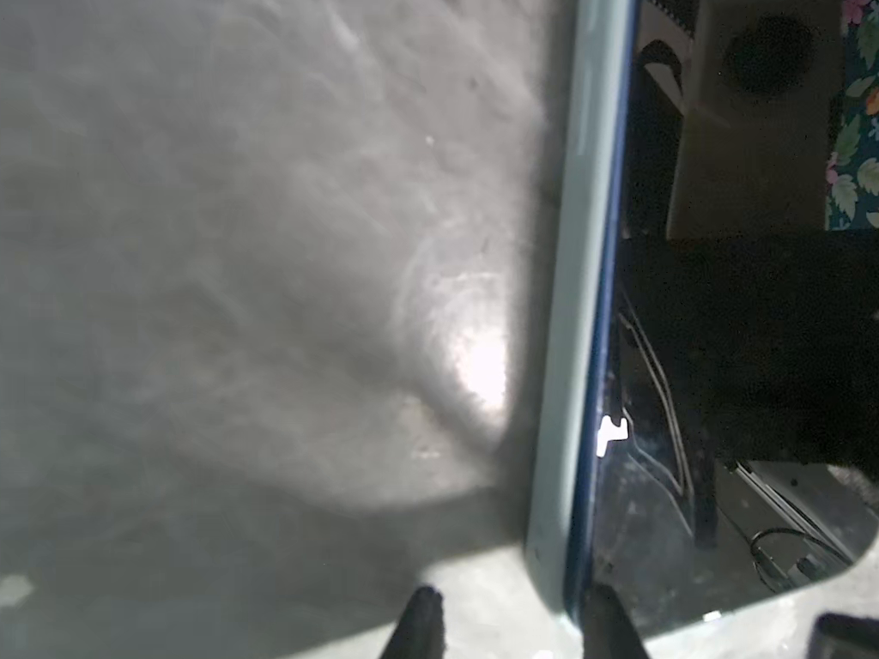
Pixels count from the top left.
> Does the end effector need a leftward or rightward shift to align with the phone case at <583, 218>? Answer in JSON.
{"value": "right"}
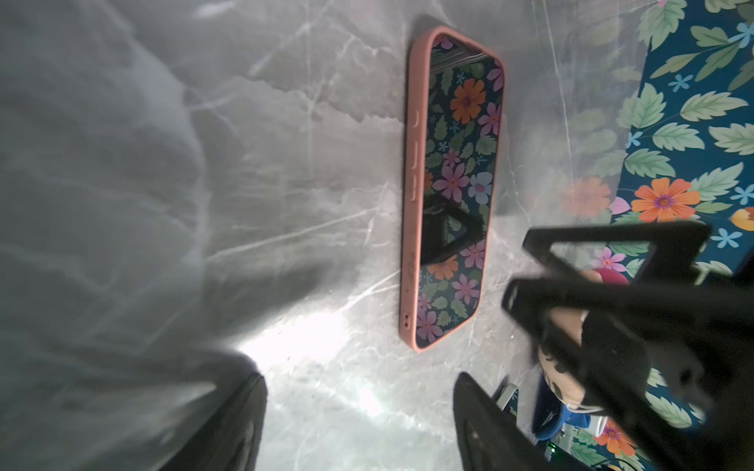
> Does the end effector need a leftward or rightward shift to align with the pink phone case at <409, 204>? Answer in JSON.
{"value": "right"}
